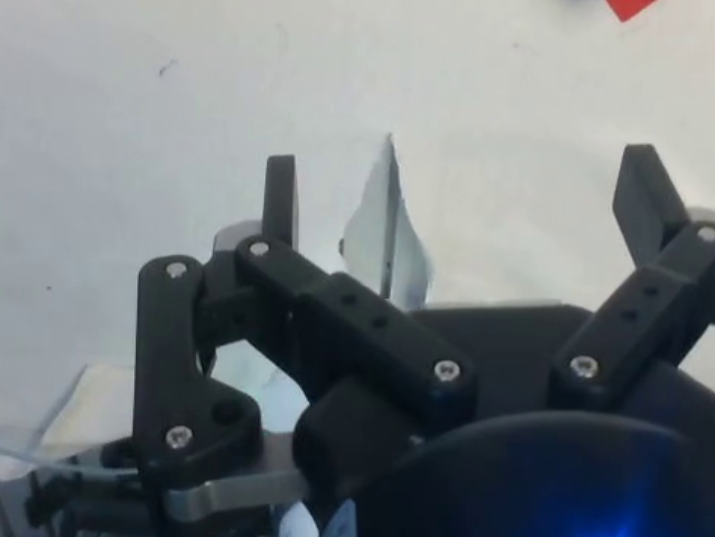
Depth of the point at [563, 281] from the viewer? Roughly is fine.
~75 cm.
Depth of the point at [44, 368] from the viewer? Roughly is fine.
~75 cm.
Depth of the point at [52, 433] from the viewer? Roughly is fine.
~78 cm.
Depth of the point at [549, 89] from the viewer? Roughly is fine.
~63 cm.
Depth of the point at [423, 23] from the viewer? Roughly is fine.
~59 cm.
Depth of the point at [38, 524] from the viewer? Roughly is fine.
~89 cm.
